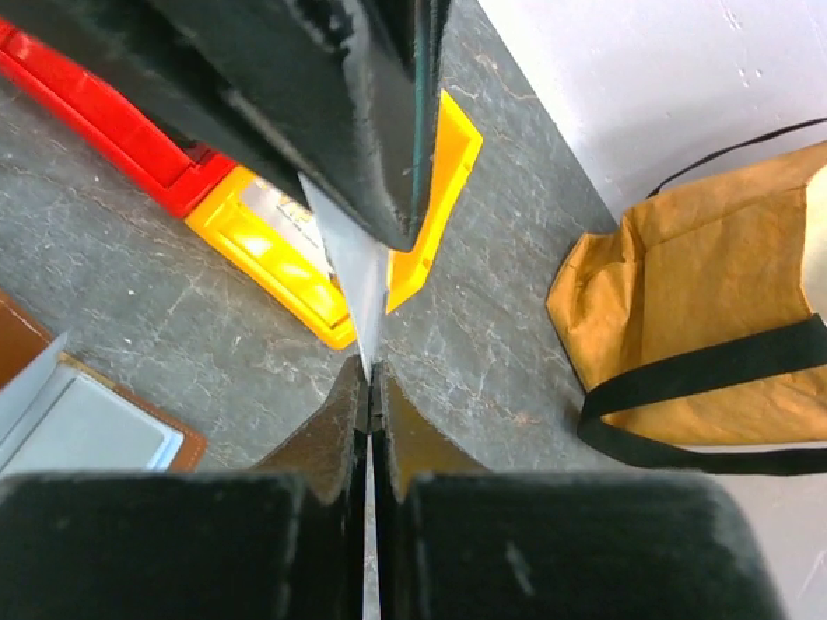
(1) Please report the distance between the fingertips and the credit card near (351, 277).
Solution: 1.7 in
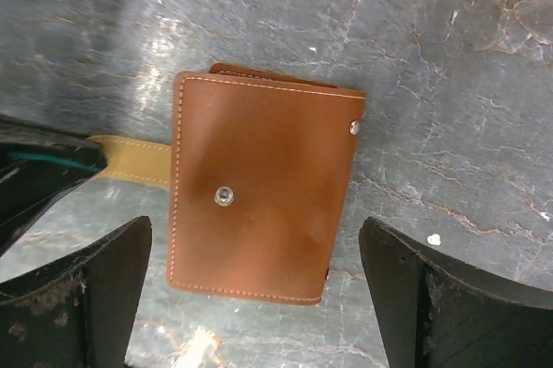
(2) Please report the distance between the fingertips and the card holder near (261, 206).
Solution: 0.7 in
